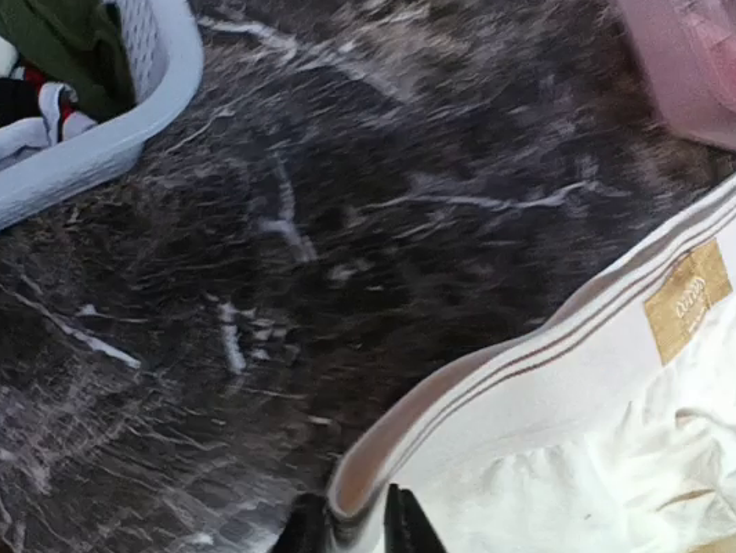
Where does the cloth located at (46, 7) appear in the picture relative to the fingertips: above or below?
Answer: The cloth located at (46, 7) appears above the fingertips in the picture.
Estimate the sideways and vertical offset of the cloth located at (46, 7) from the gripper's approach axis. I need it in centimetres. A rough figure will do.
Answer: It's 18 centimetres left and 13 centimetres up in the gripper's frame.
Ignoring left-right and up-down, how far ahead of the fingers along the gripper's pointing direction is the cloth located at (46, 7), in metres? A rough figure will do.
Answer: I'd say 0.19 metres.
